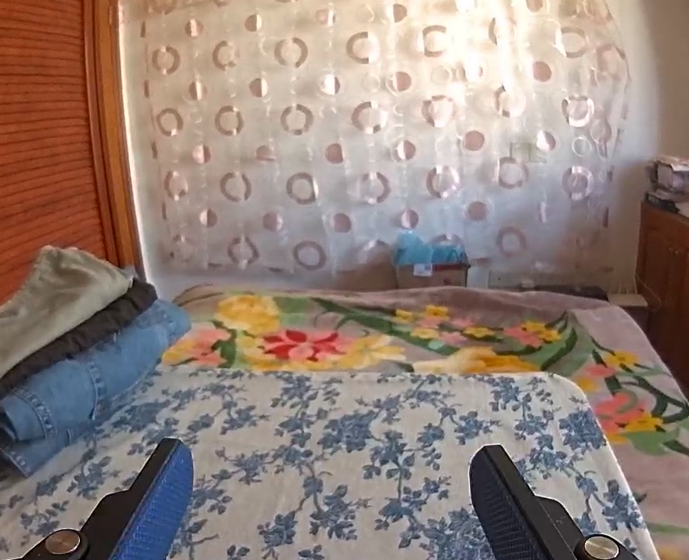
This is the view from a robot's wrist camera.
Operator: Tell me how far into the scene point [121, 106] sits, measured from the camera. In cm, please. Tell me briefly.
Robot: Looking through the camera, point [121, 106] is about 215.5cm away.
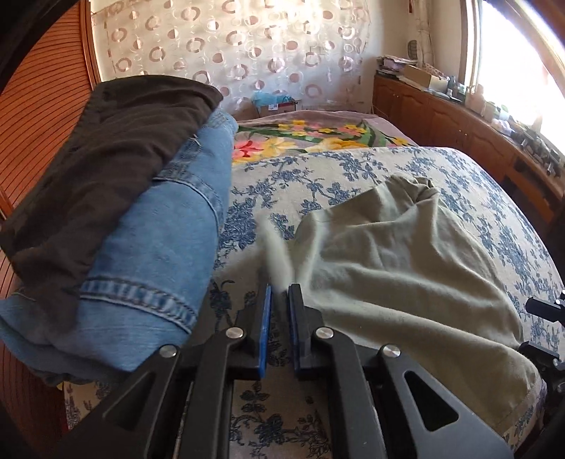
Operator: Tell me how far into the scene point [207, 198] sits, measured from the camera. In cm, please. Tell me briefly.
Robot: Looking through the camera, point [207, 198] is about 12.1cm away.
